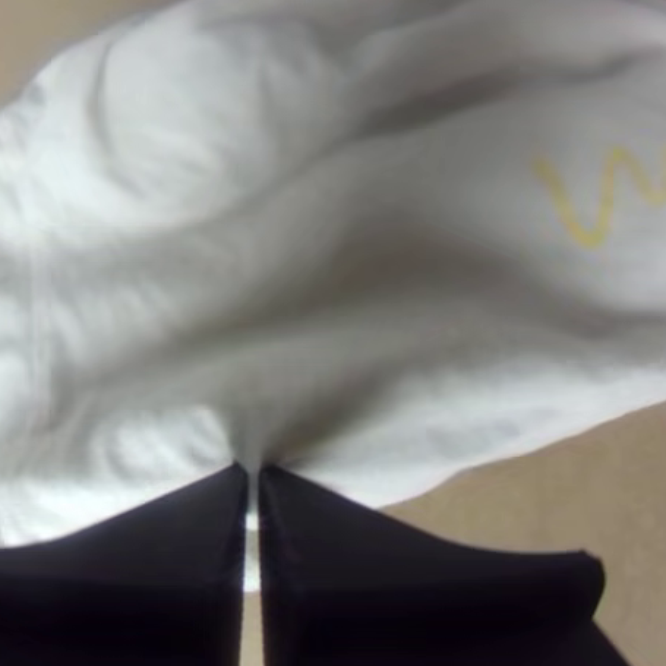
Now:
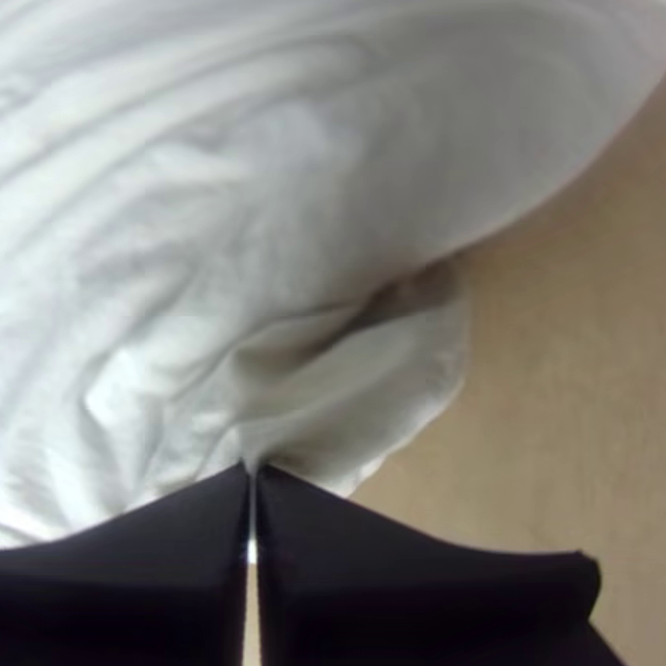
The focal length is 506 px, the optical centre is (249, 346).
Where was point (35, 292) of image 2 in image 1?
out of view
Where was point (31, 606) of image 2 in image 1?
on the gripper
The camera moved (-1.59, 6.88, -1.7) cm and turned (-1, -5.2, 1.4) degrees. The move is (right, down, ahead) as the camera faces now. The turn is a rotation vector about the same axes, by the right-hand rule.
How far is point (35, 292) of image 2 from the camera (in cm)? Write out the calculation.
Same point in image 1: out of view, so can't triangulate
Depth ≈ 18.3 cm
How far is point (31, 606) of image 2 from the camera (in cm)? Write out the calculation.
Same point in image 1: it moves with the camera, so can't triangulate
Depth ≈ 4.1 cm
